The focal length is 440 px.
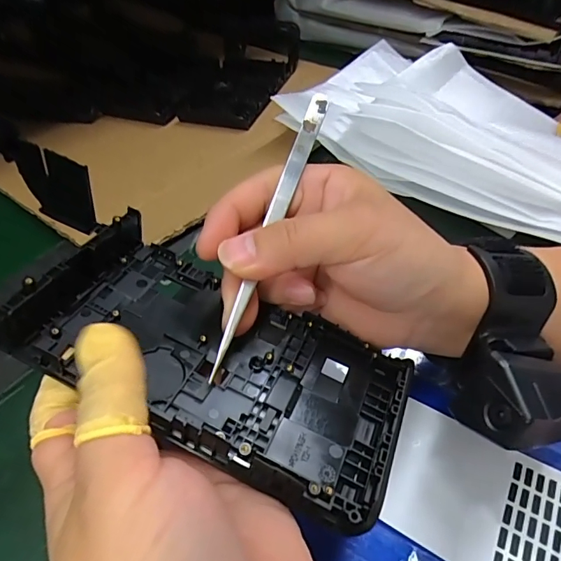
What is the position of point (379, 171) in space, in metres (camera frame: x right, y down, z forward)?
(0.084, -0.092, 0.368)

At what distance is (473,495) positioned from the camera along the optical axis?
205mm

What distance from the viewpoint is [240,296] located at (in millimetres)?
172

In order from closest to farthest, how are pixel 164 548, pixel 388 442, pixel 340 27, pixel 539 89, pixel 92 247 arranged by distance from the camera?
pixel 164 548, pixel 388 442, pixel 92 247, pixel 539 89, pixel 340 27

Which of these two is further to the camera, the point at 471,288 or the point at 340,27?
the point at 340,27

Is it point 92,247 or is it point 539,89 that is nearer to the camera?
point 92,247

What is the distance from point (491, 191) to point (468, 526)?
0.797 ft

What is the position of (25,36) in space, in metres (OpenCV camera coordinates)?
(-0.364, -0.347, 0.620)

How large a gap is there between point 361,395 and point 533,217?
231 millimetres

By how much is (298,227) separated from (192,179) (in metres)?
0.262

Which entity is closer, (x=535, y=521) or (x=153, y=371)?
(x=153, y=371)

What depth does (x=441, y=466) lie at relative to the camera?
213 mm

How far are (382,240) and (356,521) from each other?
9.5 centimetres

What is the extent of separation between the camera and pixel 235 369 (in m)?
0.174

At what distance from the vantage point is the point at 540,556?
0.188 metres

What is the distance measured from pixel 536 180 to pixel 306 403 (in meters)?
0.282

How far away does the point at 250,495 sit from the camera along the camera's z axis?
5.64 inches

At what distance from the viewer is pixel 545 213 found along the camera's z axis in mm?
324

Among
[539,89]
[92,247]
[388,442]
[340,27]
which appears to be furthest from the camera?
[340,27]

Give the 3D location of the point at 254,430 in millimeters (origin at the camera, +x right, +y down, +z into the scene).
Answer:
(-9, 54, 156)

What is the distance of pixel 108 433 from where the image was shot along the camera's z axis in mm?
116

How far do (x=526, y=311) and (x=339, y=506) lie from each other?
120mm

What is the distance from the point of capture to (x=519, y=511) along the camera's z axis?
0.656 ft
